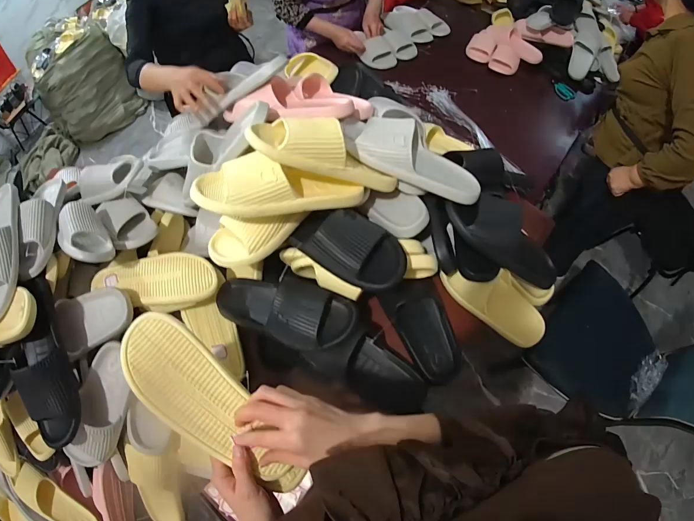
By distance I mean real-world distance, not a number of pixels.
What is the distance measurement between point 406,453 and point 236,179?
0.393 meters

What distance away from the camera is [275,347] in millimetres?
678

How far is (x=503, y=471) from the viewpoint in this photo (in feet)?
0.725

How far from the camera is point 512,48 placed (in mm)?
1091

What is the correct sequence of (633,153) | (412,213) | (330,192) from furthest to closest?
1. (633,153)
2. (412,213)
3. (330,192)

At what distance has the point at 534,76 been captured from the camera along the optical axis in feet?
3.859

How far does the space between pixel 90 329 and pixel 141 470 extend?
27.0cm

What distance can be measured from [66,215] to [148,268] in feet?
0.628

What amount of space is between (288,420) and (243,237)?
31.2cm

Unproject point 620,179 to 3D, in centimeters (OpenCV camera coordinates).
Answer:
(71.4, -19.2, 72.1)

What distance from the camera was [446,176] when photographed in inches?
23.76

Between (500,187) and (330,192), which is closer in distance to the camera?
(330,192)

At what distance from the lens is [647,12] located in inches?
39.63

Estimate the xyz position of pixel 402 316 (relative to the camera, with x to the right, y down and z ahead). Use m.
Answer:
(0.103, 0.107, 0.672)

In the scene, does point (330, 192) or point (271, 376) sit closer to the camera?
point (330, 192)

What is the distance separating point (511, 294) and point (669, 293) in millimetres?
1662

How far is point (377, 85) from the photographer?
816 millimetres

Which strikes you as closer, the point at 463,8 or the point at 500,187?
the point at 500,187

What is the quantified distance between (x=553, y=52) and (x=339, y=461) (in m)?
1.538

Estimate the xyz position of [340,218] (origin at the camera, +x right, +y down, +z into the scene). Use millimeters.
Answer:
(-10, -62, 535)

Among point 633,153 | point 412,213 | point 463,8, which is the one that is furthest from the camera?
point 463,8

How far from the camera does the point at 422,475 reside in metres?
0.246

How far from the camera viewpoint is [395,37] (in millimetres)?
1156
